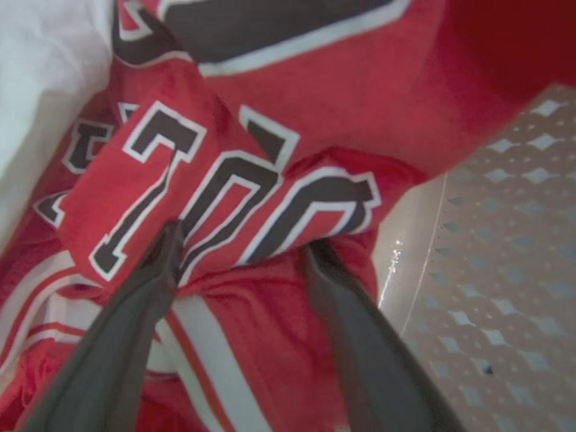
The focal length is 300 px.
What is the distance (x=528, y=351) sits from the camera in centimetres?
9.8

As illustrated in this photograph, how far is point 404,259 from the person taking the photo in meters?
0.158

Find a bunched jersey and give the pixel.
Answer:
(323, 120)

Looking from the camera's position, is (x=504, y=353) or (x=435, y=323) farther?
(x=435, y=323)

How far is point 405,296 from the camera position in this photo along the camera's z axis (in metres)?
0.152

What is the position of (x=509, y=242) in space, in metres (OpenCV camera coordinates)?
(0.078, 0.009, 0.112)

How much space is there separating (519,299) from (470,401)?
4.0 cm

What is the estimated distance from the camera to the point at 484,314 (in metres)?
0.115

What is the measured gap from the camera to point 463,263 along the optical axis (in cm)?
12.8

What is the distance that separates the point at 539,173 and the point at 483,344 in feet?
0.202

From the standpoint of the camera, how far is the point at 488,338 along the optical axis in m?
0.111

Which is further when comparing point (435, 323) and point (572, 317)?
point (435, 323)

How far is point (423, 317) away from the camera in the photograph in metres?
0.139

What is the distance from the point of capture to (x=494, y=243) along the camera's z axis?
0.117 m

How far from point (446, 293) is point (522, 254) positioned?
0.035 meters

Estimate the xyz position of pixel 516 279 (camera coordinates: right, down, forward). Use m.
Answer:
(0.077, 0.021, 0.107)

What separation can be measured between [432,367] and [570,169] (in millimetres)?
86
